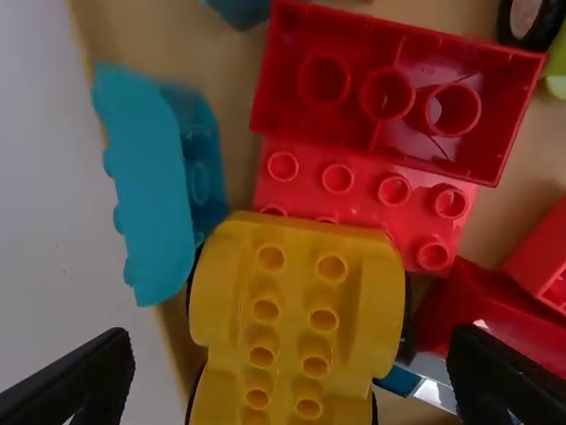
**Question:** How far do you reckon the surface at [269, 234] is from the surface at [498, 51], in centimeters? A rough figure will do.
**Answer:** Just about 7 centimeters.

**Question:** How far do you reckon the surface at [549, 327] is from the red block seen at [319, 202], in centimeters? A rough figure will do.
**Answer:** Just about 7 centimeters.

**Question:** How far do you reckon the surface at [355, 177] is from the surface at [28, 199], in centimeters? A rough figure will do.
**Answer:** Just about 13 centimeters.

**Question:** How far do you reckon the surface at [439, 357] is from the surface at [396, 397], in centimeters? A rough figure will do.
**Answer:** Just about 4 centimeters.

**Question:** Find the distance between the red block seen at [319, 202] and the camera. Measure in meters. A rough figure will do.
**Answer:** 0.11 meters or so.

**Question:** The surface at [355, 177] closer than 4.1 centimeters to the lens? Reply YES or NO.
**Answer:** NO

